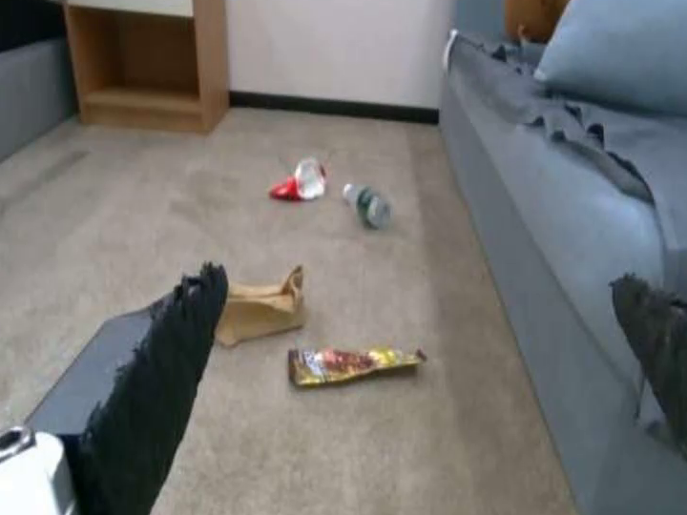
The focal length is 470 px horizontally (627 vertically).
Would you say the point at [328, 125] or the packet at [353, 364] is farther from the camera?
the point at [328, 125]
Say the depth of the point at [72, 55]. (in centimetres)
150.7 centimetres
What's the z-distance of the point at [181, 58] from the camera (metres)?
1.764 metres
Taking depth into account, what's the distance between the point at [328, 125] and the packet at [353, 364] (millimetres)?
1124 millimetres
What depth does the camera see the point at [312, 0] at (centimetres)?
175.7 centimetres
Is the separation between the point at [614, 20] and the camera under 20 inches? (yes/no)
no
